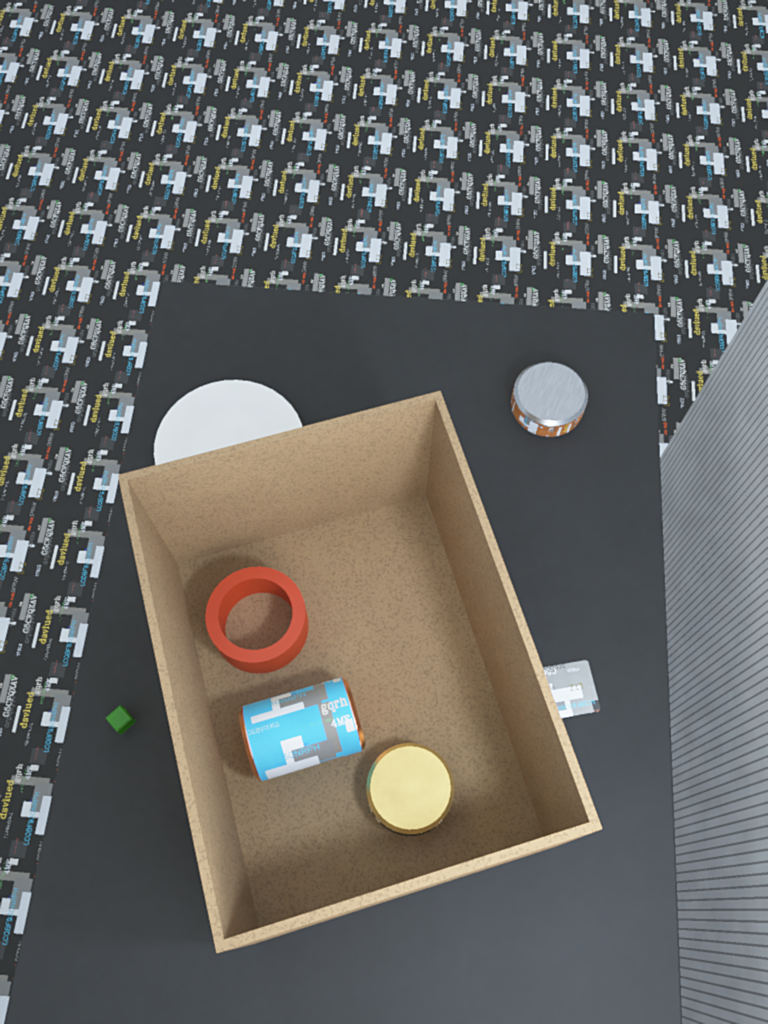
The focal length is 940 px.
The distance between the lens and the can at 301,729 is 0.886 m.
A string stretched from the cube at 120,719 to the can at 301,729 would measure 0.197 m.
Seen from the camera, the spot at 723,972 lies at a depth of 1.080 m.
The distance from the camera to the cube at 120,719 is 0.946 m.
Comparing the spot at 27,12 with the spot at 175,484, the nearer to the camera is the spot at 175,484.
